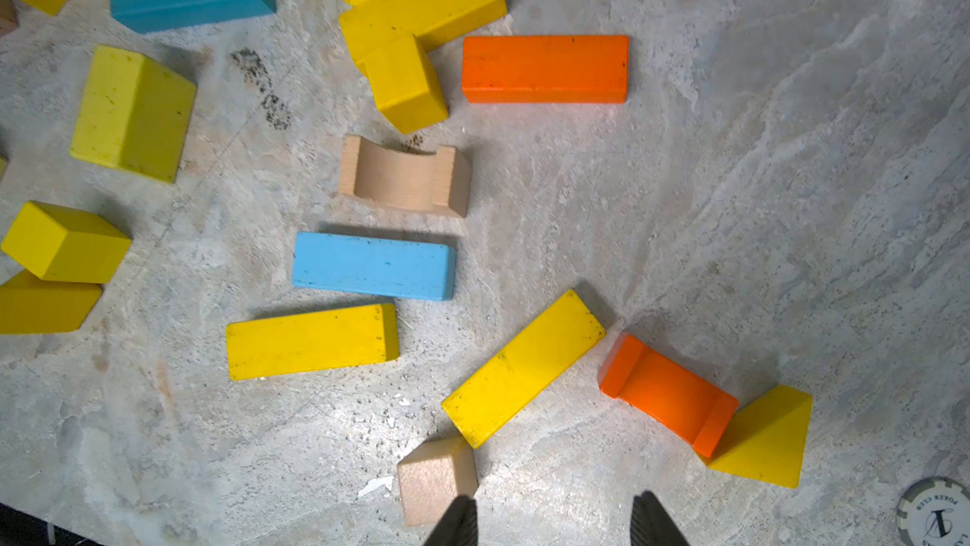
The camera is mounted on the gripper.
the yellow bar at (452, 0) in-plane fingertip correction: 51 mm left and 133 mm up
